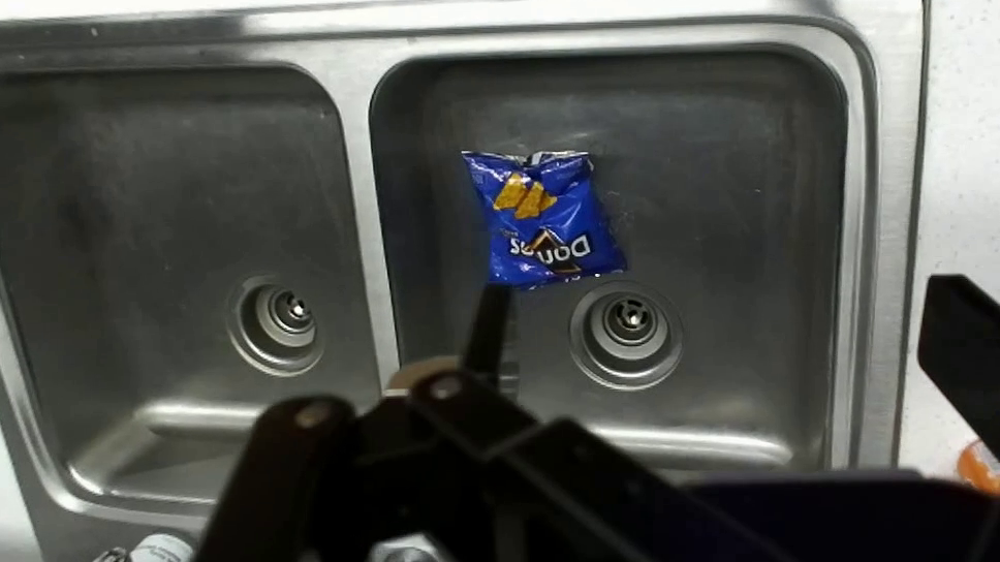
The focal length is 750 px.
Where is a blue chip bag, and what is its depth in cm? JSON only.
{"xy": [550, 235], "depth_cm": 67.6}
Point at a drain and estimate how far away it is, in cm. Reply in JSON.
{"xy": [623, 320], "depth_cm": 78.8}
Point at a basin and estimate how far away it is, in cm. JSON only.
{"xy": [205, 201], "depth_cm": 77.9}
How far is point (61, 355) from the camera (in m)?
0.767
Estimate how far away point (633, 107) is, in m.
0.673
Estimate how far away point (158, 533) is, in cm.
74.5
